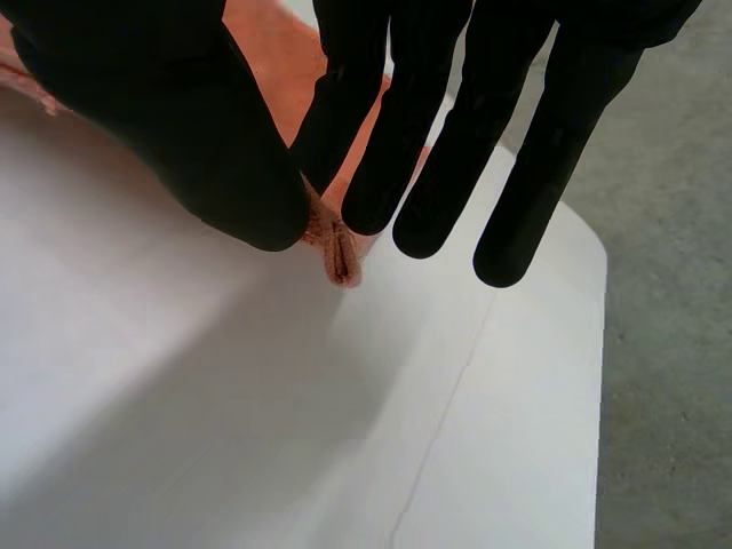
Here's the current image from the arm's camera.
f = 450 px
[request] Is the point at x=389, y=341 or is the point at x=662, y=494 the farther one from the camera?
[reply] The point at x=662, y=494.
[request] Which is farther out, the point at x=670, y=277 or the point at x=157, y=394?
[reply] The point at x=670, y=277.
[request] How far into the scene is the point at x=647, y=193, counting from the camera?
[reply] 575 mm.
